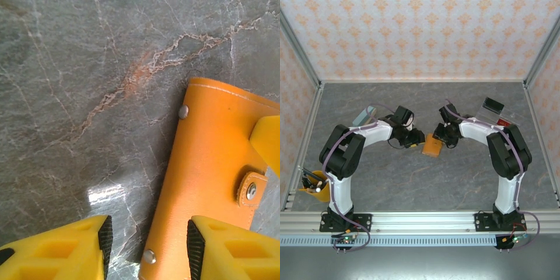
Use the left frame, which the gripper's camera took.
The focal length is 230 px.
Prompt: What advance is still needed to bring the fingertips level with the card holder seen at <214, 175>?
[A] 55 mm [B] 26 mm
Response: B

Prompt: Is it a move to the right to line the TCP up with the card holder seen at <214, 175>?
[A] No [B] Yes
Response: B

